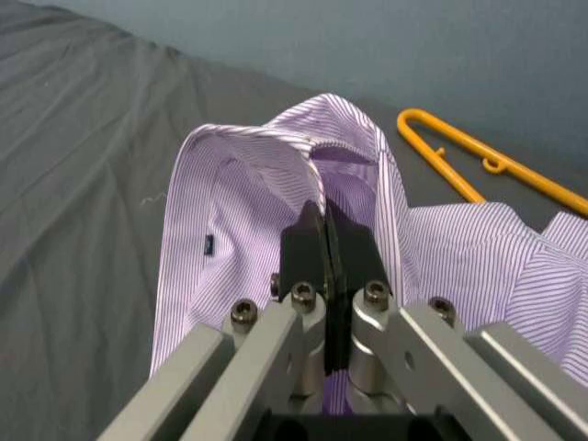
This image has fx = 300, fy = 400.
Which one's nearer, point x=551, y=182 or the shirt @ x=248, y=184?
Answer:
Closer: the shirt @ x=248, y=184
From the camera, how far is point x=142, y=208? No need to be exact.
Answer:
I'd estimate 30 cm.
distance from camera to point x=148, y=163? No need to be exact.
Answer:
The camera is 34 cm from point x=148, y=163.
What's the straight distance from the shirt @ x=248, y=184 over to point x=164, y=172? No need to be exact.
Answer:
They're about 18 cm apart.
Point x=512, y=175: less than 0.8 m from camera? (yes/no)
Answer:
Yes.
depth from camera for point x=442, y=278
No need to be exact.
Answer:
Roughly 21 cm from the viewpoint.
